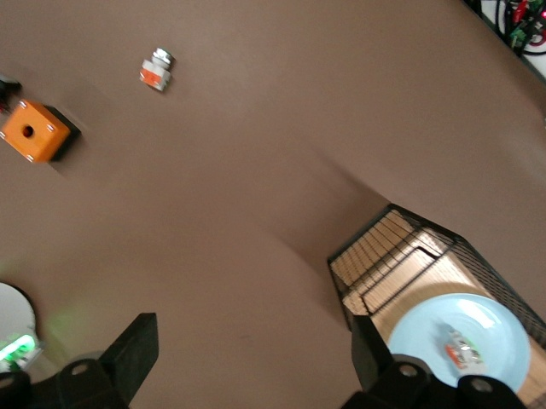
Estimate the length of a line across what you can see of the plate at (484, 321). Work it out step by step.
Physical size ≈ 17.9 cm
Edges: (392, 334), (529, 345)
Size in the image = √((529 − 392)² + (345 − 334)²) = 137 px
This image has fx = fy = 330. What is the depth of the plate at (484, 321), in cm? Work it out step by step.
Depth = focal length × physical size ÷ size in the image = 330 × 17.9 ÷ 137 = 43.1 cm
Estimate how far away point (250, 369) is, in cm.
65.0
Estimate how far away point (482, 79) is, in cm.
54.6
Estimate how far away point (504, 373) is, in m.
0.445
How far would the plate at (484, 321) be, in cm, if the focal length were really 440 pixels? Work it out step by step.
Depth = focal length × physical size ÷ size in the image = 440 × 17.9 ÷ 137 = 57.5 cm
